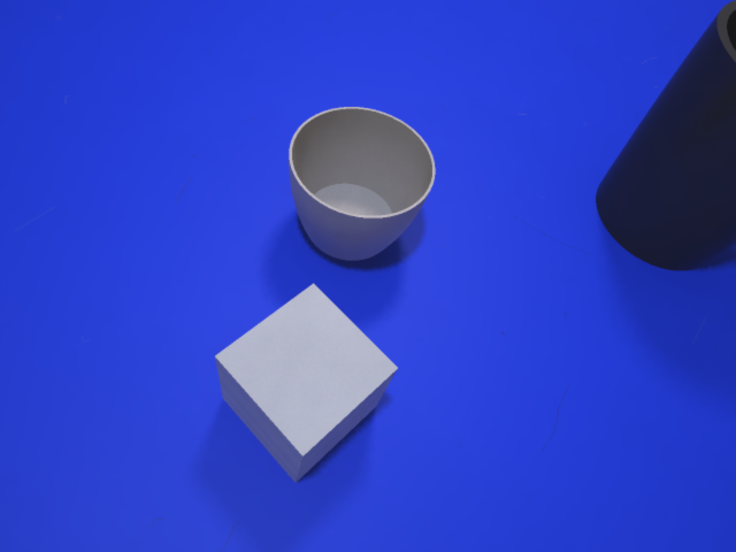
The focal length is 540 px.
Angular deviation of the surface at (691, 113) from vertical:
2°
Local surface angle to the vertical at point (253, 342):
90°
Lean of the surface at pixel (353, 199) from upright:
90°
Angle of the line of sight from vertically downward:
33°
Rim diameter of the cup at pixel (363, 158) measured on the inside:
2.4 in
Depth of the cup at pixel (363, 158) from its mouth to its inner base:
1.7 in
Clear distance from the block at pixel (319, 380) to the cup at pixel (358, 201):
1.3 in
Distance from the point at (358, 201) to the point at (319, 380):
4.7 in
